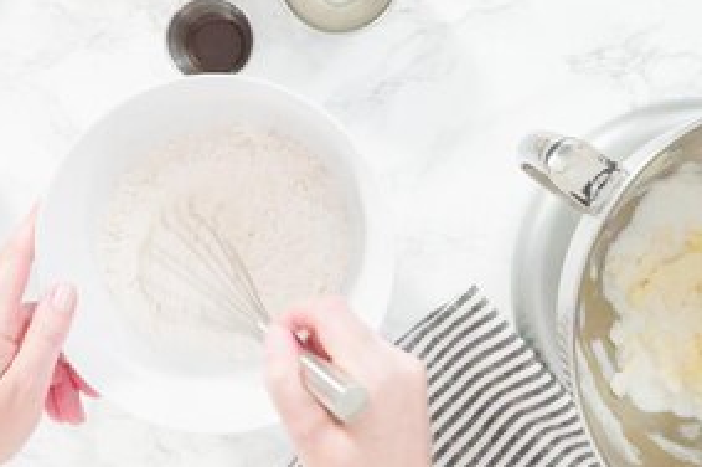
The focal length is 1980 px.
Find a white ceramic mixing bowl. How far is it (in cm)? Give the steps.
Position in the image: (83, 264)
Edge pixels: (117, 403), (266, 83)
Apparent size = √((266 − 117)² + (403 − 83)²) = 353 px
Real size ≈ 19.3 cm
Distance from the camera = focal length × real size / apparent size = 1980 × 19.3 / 353 = 108.3 cm
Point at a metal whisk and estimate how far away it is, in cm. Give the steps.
Position in the image: (239, 299)
Edge pixels: (159, 224), (360, 411)
Apparent size = √((360 − 159)² + (411 − 224)²) = 275 px
Real size ≈ 15.2 cm
Distance from the camera = focal length × real size / apparent size = 1980 × 15.2 / 275 = 109.4 cm
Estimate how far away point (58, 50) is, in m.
1.167
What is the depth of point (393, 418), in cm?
101.5
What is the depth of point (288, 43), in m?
1.171
